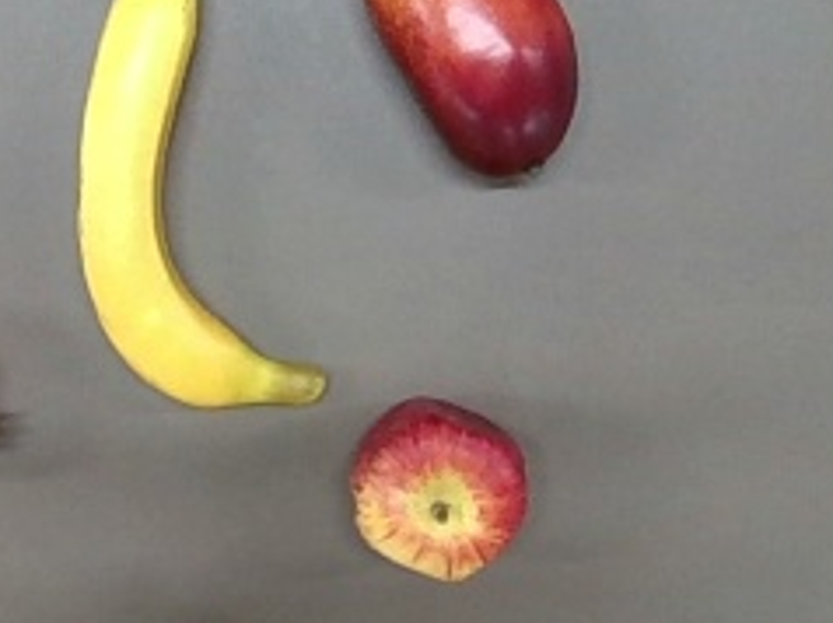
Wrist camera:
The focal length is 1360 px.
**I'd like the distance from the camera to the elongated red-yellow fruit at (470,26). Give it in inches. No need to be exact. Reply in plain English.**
The camera is separated from the elongated red-yellow fruit at (470,26) by 19 in.

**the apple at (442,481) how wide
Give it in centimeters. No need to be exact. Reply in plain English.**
A gripper closing on the apple at (442,481) needs an opening of about 7 cm.

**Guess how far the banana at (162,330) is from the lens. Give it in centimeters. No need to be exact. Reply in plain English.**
The camera sees the banana at (162,330) at a depth of 54 cm.

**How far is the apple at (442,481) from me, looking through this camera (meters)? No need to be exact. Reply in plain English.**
The apple at (442,481) lies at roughly 0.51 m from the camera.

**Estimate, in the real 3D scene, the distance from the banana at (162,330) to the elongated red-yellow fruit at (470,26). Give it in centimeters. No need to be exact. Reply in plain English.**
The estimated distance from the elongated red-yellow fruit at (470,26) to the banana at (162,330) is 17 cm.

